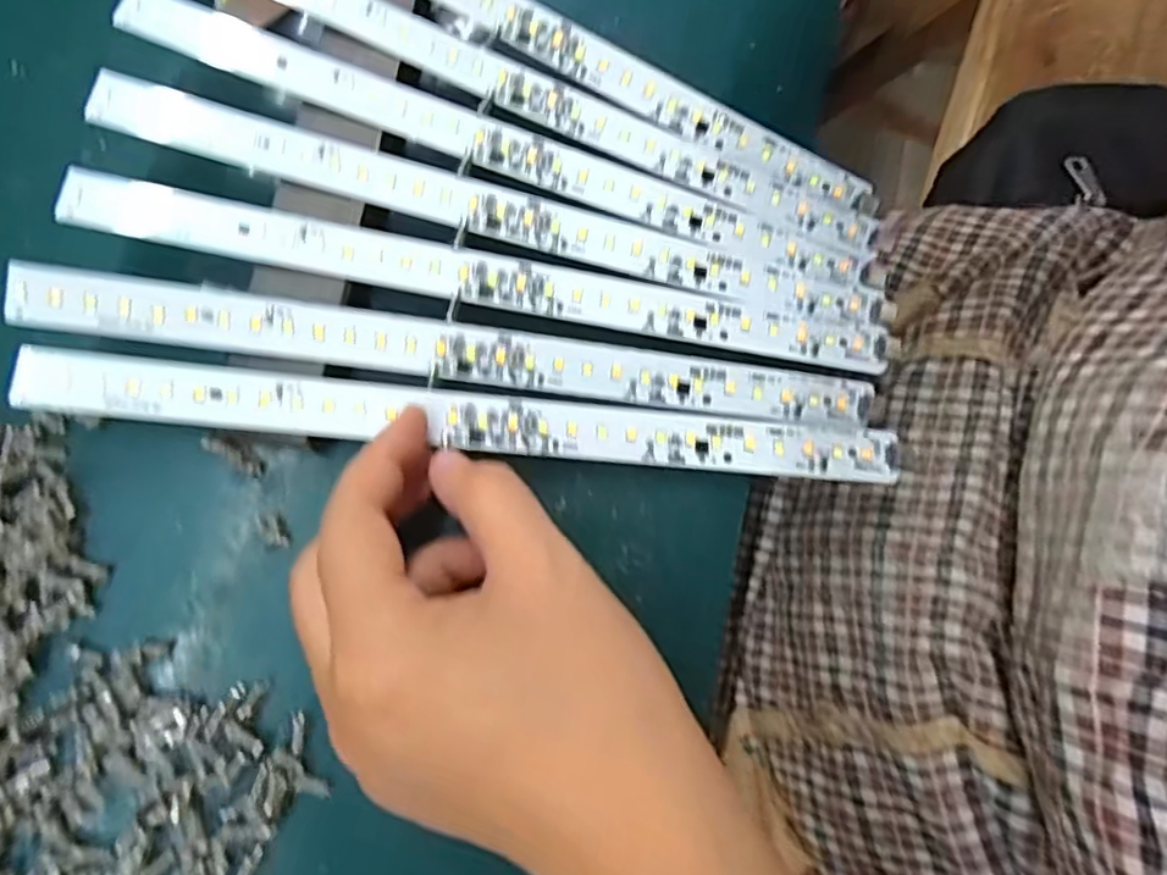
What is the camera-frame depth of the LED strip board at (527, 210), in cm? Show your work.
Edge pixels: (85, 109), (880, 296)
Real size across the view ≈ 28.6 cm
Apparent size = √((880 − 85)² + (296 − 109)²) = 817 px
Focal length ≈ 720 px
Distance from the camera = focal length × real size ÷ apparent size = 720 × 28.6 ÷ 817 = 25.2 cm
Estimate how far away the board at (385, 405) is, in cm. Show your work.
Edge pixels: (11, 376), (895, 468)
Real size across the view ≈ 28.9 cm
Apparent size = √((895 − 11)² + (468 − 376)²) = 889 px
Distance from the camera = focal length × real size ÷ apparent size = 720 × 28.9 ÷ 889 = 23.4 cm
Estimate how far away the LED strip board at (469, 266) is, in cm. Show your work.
Edge pixels: (60, 197), (883, 355)
Real size across the view ≈ 28.9 cm
Apparent size = √((883 − 60)² + (355 − 197)²) = 838 px
Distance from the camera = focal length × real size ÷ apparent size = 720 × 28.9 ÷ 838 = 24.8 cm
